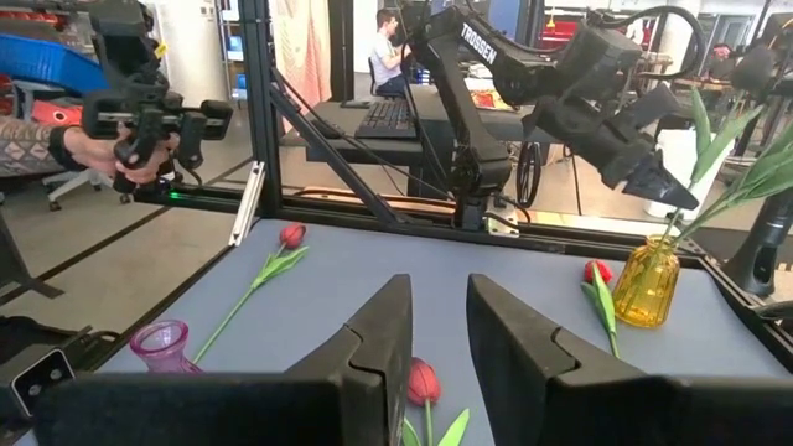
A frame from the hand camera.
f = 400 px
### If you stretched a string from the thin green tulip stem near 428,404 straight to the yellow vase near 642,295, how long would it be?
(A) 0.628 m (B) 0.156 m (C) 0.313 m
(C)

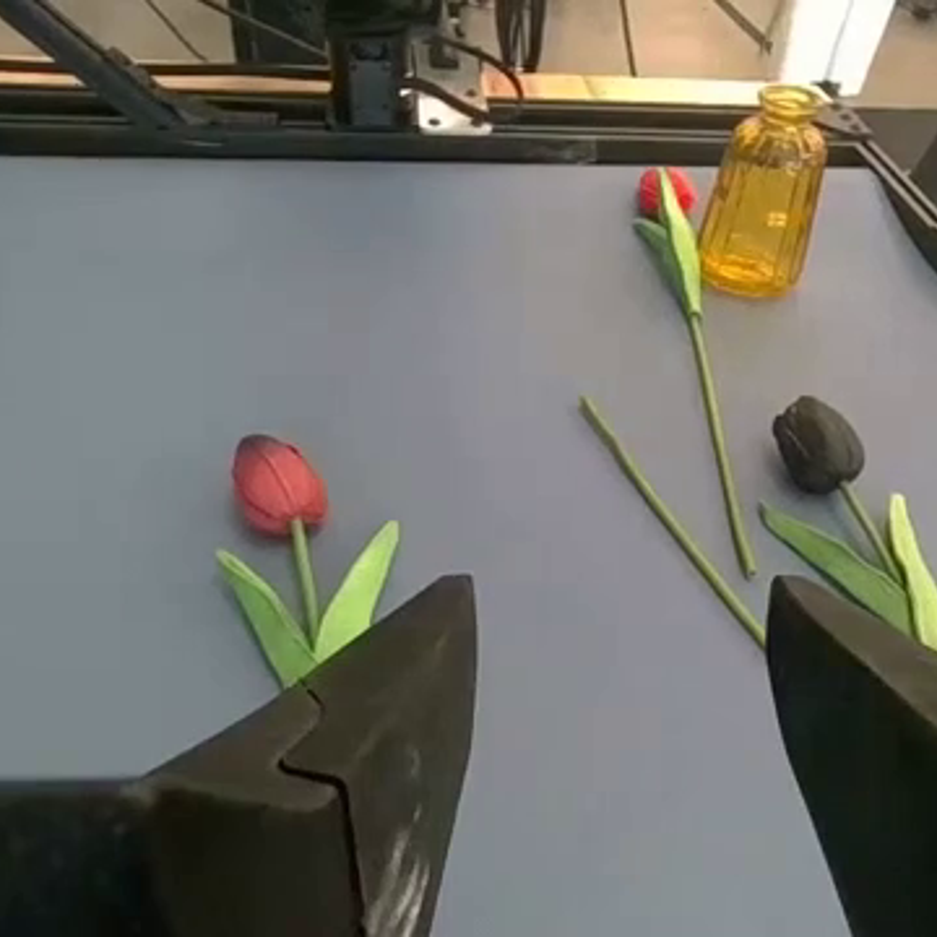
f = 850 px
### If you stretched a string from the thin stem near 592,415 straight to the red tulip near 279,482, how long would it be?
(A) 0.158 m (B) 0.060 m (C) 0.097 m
(A)

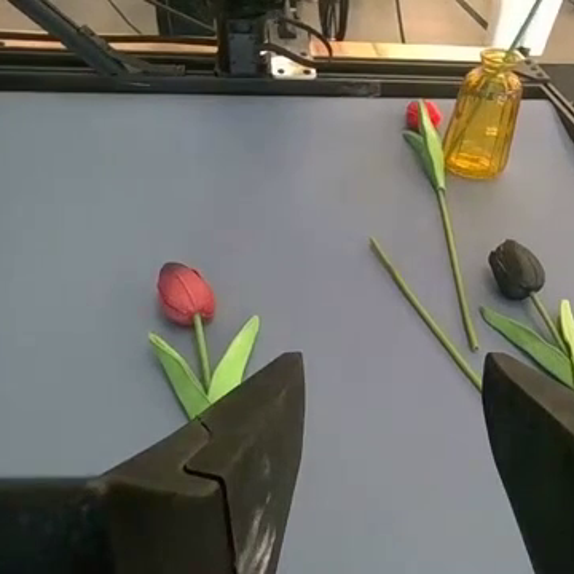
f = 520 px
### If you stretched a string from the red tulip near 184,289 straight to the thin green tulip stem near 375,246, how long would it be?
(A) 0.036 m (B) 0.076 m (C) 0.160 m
(C)

